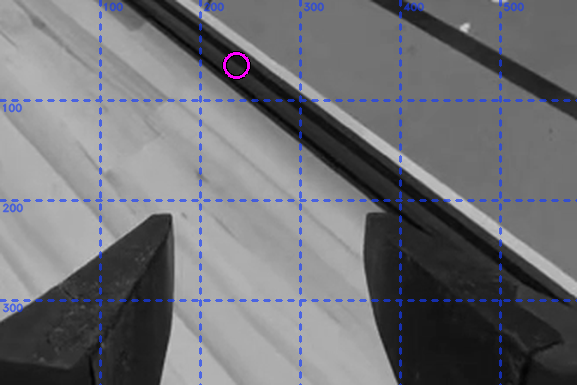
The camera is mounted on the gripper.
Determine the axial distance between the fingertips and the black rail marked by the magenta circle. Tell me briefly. 30.5 centimetres forward.
